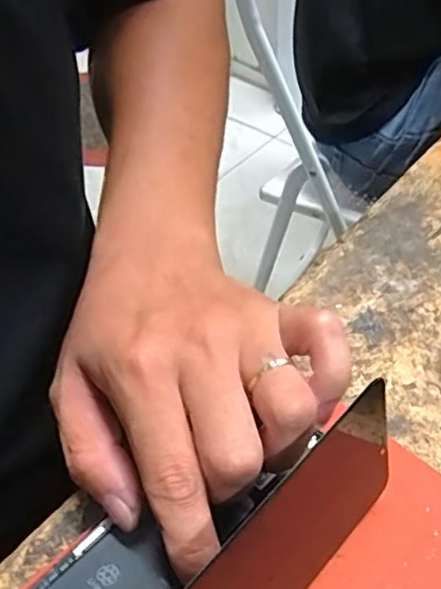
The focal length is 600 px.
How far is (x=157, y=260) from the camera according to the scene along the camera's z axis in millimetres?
276

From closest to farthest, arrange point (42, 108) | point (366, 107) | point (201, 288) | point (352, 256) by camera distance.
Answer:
point (201, 288) < point (42, 108) < point (352, 256) < point (366, 107)

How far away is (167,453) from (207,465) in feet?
0.050

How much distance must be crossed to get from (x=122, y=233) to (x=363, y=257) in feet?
0.473

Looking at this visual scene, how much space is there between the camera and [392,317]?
0.328m

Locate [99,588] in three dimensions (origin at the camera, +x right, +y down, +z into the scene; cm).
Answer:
(-4.7, 11.3, 22.1)

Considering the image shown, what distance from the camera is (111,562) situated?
0.747 feet

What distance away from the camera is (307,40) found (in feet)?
2.565

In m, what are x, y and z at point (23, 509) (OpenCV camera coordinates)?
(-0.103, 0.113, 0.314)

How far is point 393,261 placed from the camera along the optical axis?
14.09 inches

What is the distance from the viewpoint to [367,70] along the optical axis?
2.397ft

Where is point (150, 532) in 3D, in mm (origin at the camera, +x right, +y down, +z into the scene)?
(-28, 95, 232)

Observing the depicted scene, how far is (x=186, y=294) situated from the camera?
0.254 meters

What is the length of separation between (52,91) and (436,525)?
24.8cm

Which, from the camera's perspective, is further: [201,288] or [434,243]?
[434,243]

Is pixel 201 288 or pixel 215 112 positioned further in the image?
pixel 215 112

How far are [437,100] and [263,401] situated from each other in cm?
60.5

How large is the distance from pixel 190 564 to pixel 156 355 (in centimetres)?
7.7

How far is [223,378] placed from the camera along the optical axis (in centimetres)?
21.8

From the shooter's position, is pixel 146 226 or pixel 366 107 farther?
pixel 366 107

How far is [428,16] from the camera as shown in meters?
0.719

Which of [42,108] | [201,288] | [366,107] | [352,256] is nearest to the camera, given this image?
[201,288]

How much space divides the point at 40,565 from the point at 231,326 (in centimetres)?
12.5
